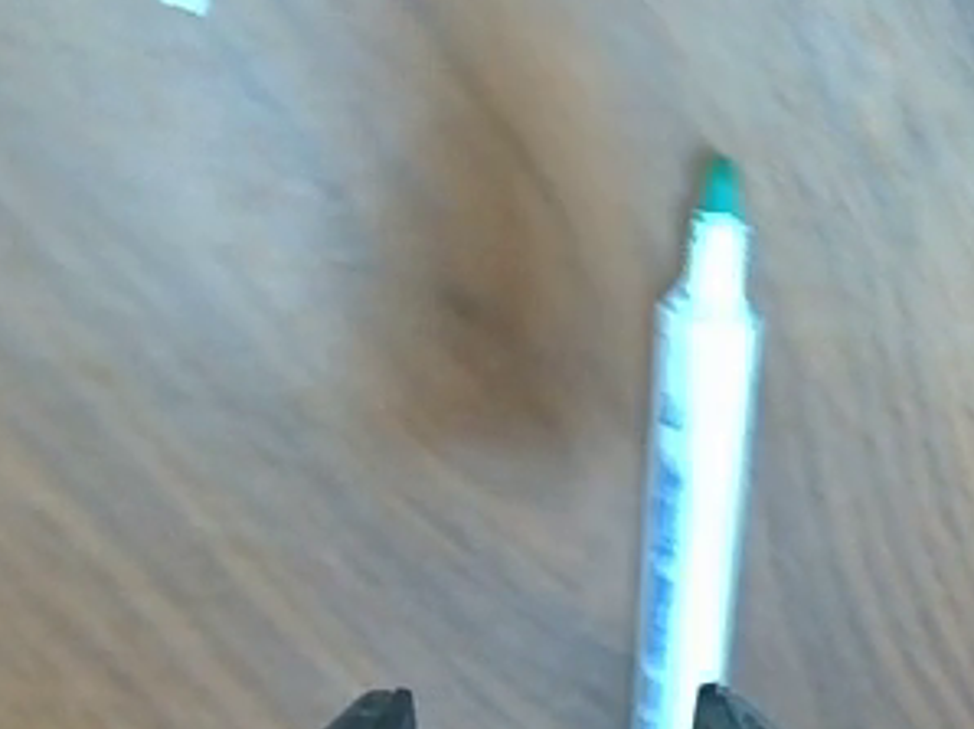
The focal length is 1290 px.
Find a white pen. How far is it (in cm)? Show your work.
Pixel: (707, 335)
Edges: (644, 516), (741, 522)
Size in the image = sqrt((741 - 644)^2 + (522 - 516)^2) = 97 px
Physical size ≈ 1.4 cm
Depth = focal length * physical size / size in the image = 1290 * 1.4 / 97 = 18.6 cm
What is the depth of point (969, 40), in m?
0.162
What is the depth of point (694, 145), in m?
0.167
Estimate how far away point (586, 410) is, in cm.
18.3
